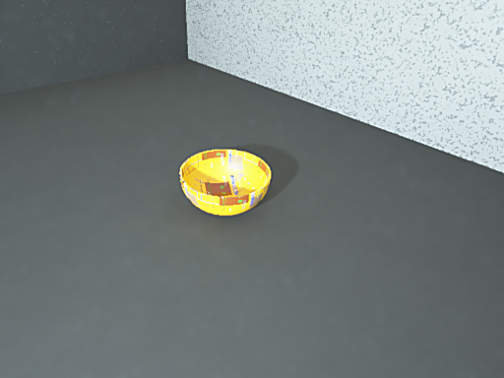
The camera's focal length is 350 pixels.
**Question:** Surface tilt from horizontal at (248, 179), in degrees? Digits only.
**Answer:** 50

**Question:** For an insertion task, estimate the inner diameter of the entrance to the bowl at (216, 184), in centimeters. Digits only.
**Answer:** 16.2

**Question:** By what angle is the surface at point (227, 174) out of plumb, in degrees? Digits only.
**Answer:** 41

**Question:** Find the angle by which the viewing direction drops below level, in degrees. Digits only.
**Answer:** 35

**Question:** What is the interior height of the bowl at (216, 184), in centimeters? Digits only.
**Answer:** 7.3

